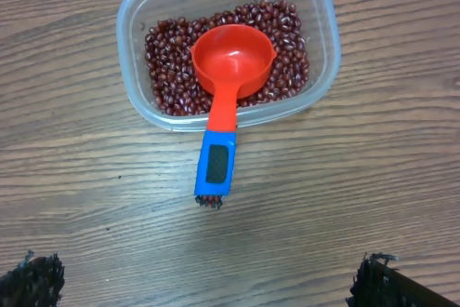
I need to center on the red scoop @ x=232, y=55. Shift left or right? right
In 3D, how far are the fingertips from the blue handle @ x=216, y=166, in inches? about 4 inches
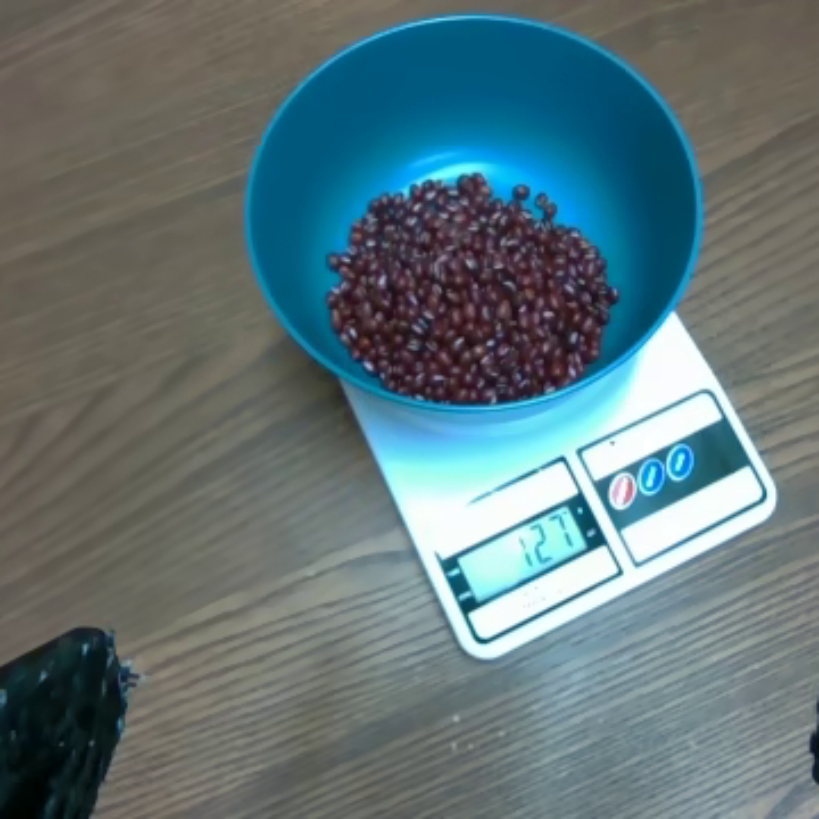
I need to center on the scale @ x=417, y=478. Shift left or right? left
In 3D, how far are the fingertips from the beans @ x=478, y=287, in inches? about 9 inches
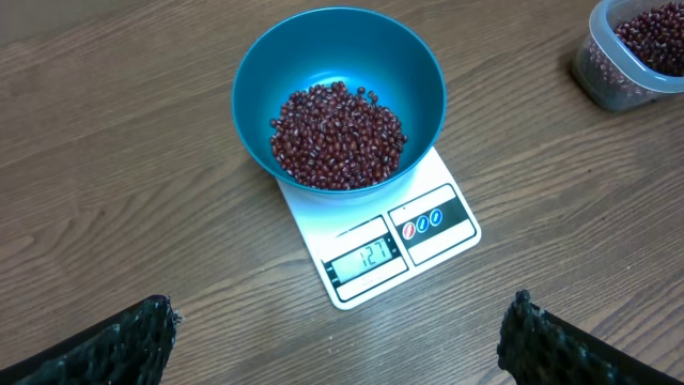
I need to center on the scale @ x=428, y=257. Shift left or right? right
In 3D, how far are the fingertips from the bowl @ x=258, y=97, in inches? about 10 inches
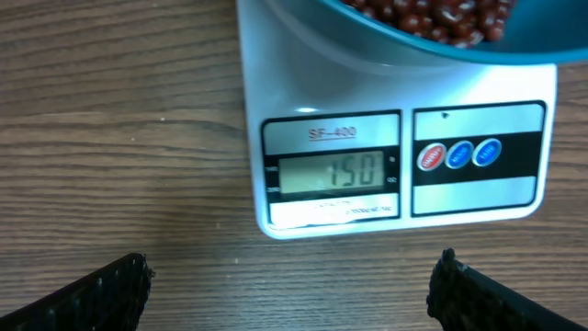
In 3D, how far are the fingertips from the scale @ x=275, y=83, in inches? about 3 inches
